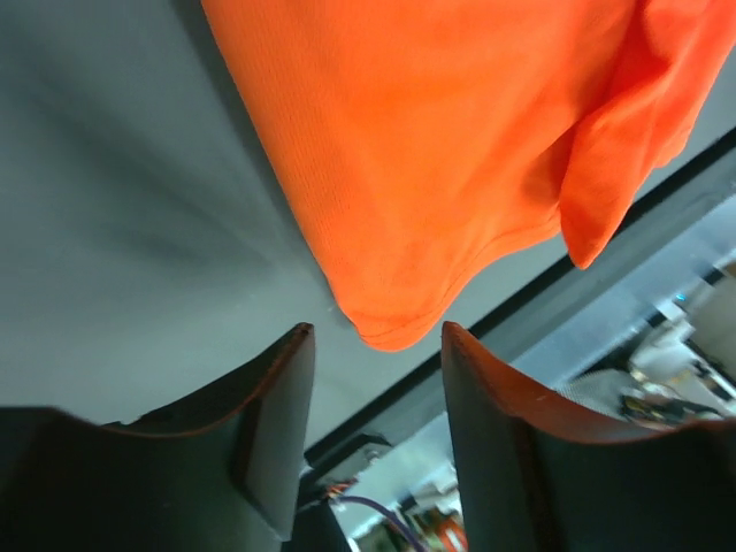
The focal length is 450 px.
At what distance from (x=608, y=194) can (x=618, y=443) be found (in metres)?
0.157

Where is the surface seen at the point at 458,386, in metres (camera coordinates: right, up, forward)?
(0.022, -0.029, 0.116)

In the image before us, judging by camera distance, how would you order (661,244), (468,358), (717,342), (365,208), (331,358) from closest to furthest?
(468,358) → (365,208) → (331,358) → (661,244) → (717,342)

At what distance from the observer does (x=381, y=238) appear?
0.514 feet

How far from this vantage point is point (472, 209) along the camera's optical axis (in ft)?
0.589

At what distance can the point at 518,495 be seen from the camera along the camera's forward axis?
0.067 metres

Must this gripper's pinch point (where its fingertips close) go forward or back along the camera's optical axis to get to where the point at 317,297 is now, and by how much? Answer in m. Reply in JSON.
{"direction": "forward", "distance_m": 0.034}

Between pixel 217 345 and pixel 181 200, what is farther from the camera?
pixel 217 345

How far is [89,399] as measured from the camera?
0.499 ft

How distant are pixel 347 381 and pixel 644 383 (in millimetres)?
883

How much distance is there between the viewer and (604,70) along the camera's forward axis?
0.508ft

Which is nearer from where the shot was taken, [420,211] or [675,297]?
[420,211]

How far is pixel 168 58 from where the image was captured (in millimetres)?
89

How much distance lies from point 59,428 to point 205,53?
0.265ft

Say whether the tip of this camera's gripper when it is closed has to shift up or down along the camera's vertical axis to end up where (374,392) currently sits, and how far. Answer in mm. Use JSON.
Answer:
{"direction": "down", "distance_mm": 62}

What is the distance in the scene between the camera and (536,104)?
0.154 m

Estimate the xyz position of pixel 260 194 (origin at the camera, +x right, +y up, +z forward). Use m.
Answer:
(-0.032, 0.023, 0.127)

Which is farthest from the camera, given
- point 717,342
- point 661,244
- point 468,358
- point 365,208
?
point 717,342

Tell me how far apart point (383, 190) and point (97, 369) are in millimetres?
108

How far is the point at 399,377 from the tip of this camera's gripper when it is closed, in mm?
179

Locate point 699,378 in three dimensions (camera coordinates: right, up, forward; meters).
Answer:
(0.719, -0.226, 0.980)

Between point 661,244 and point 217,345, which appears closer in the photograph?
point 217,345

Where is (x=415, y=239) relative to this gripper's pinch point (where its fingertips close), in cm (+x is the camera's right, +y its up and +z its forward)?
(1.5, 3.3, 2.2)

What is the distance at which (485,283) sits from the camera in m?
0.274

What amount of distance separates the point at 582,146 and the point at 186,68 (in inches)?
5.47

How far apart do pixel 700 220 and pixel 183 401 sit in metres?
0.525

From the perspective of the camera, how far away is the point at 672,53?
5.54 inches
